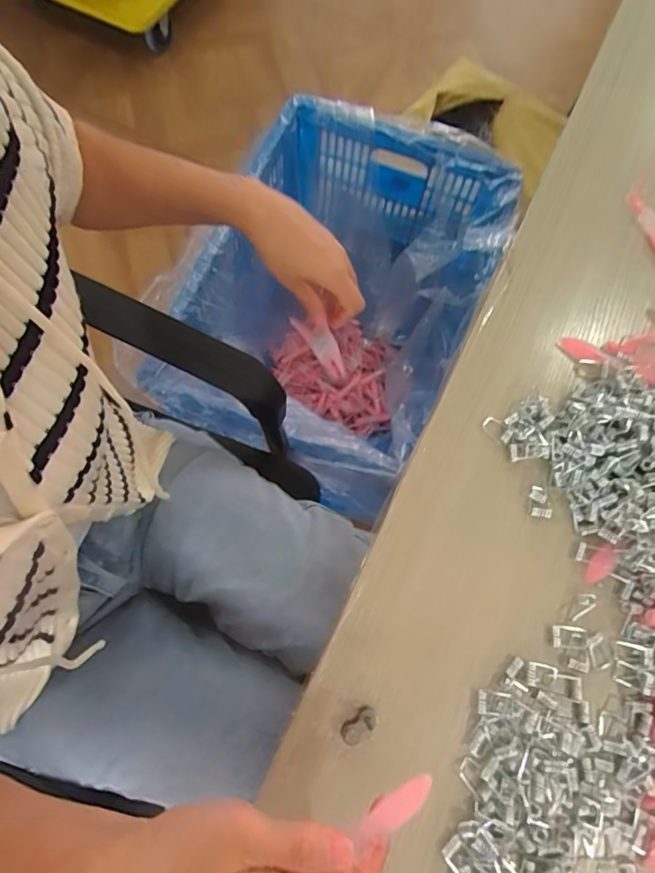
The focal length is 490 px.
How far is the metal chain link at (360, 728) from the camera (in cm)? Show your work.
Edges: (343, 742), (375, 710)
Physical size: about 2.8 cm
Size in pixels = sqrt((375 - 343)^2 + (742 - 710)^2) = 45 px
Depth = focal length * physical size / size in pixels = 490 * 2.8 / 45 = 30.5 cm
